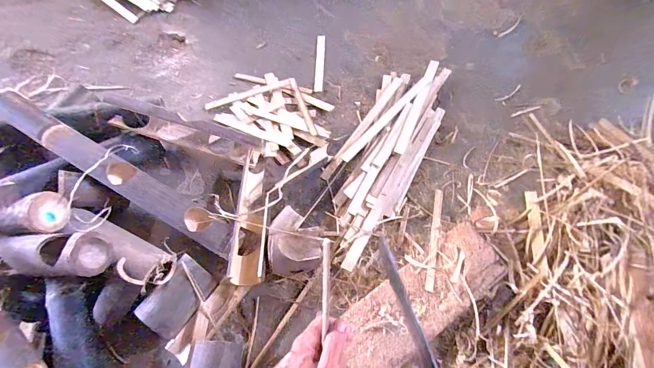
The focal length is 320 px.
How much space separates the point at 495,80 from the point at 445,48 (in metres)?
0.17

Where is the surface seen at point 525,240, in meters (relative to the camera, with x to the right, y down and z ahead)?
(0.392, 0.111, 0.635)

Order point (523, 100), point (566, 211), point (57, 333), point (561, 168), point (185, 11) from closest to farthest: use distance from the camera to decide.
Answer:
point (57, 333)
point (566, 211)
point (561, 168)
point (523, 100)
point (185, 11)

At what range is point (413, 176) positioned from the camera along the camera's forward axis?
0.73 meters

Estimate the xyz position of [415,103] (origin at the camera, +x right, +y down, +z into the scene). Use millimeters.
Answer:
(219, -197, 798)

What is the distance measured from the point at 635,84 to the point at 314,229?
88.0cm

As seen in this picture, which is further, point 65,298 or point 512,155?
point 512,155

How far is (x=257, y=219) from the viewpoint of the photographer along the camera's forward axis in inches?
27.93

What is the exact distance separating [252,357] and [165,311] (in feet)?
0.56

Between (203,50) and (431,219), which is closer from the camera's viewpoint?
(431,219)

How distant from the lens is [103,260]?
589 mm

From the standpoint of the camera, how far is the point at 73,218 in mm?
640

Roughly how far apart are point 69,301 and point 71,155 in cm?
29.1

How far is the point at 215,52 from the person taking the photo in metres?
1.02

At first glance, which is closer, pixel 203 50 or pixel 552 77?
pixel 552 77

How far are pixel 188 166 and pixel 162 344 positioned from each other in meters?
0.38

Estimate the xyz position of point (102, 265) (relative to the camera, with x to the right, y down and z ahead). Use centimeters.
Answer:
(-40.3, 14.6, 58.5)

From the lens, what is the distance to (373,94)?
2.849 feet

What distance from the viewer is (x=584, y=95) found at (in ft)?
2.67

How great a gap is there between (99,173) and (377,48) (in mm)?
781

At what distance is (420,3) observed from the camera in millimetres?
1029

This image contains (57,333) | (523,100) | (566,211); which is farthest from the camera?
(523,100)

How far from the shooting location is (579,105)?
0.80m
